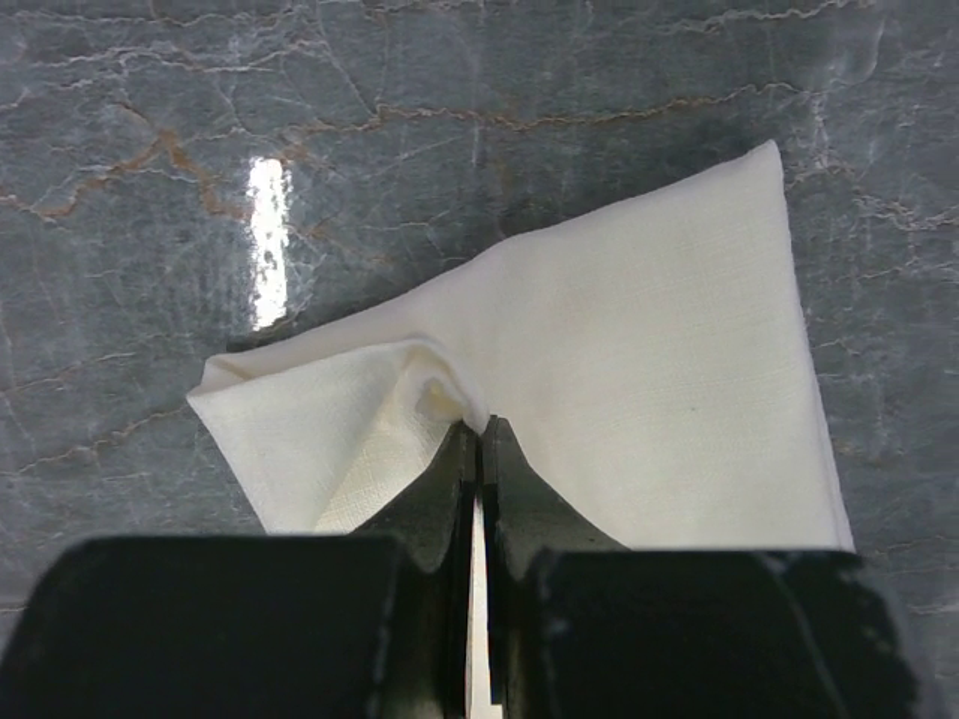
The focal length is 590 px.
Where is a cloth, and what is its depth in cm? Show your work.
Position in the image: (634, 330)
Opposite edges: (225, 455), (807, 345)
Apparent size = √((807 − 225)² + (455 − 345)²) = 592 px
Real size ≈ 17.0 cm
Distance = focal length × real size ÷ apparent size = 590 × 17.0 ÷ 592 = 16.9 cm
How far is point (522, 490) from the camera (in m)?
0.099
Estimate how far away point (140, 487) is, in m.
0.177
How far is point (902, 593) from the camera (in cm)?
21.6
